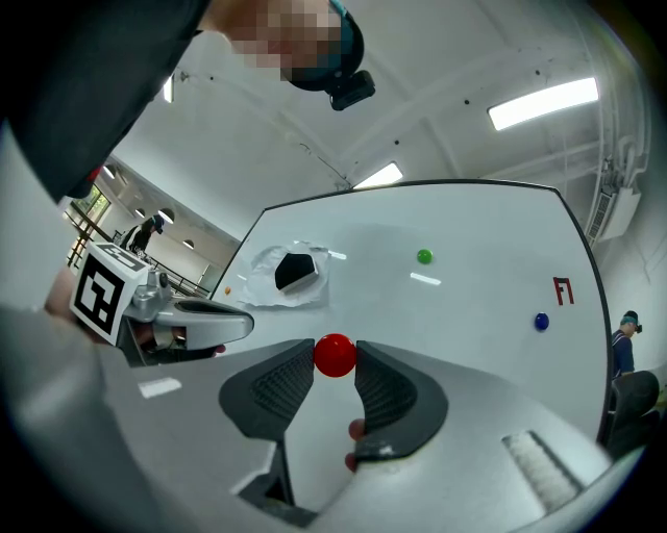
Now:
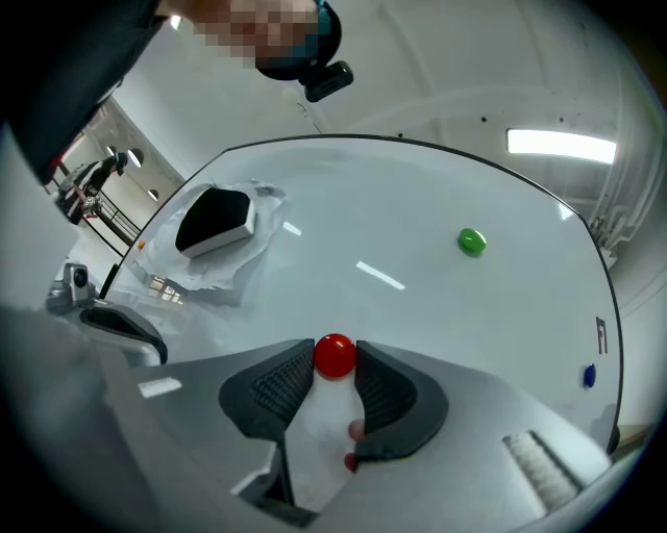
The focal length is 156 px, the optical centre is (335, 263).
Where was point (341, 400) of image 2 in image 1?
[370, 333]
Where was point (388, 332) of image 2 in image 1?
[385, 305]
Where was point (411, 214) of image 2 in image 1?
[392, 249]
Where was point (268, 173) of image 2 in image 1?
[310, 234]
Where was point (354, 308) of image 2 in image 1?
[371, 298]
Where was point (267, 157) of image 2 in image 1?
[303, 219]
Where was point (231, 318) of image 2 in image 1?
[319, 314]
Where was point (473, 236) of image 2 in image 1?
[425, 253]
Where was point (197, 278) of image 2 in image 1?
[294, 301]
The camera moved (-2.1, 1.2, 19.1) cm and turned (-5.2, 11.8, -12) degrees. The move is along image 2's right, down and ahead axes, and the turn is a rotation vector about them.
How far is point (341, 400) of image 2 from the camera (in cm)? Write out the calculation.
Match in image 1: (370, 333)
Lens distortion: too large to triangulate
Estimated depth ≈ 8.8 cm
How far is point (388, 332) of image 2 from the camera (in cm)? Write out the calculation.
Match in image 1: (385, 305)
Lens distortion: small
Without the rotation = (385, 305) rotated by (5.2, -11.8, 12) degrees = (343, 295)
Shift in x = 343 - 388 = -45 px
Pixels from centre = 343 - 335 = 8 px
Depth = (focal length × move right - pixels from centre × move ahead) / shift = (156 × (-2.1) - 8 × 19.1) / (-45) = (-327.6 - 152.8) / (-45) = -480.4 / (-45) = 10.7 cm
